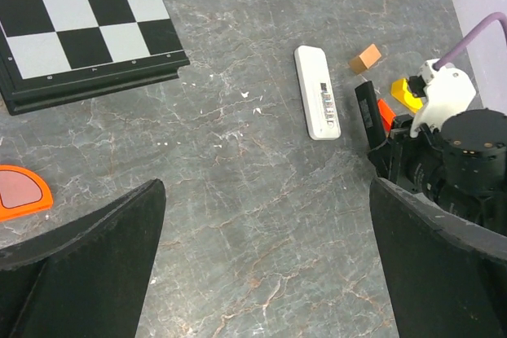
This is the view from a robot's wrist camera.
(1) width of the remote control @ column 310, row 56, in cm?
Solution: 4 cm
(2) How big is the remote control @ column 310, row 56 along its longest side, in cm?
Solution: 13 cm
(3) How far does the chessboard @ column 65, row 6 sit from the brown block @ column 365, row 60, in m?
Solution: 0.39 m
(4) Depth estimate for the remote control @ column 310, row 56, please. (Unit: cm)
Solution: 48 cm
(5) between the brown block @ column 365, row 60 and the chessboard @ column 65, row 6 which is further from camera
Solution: The brown block
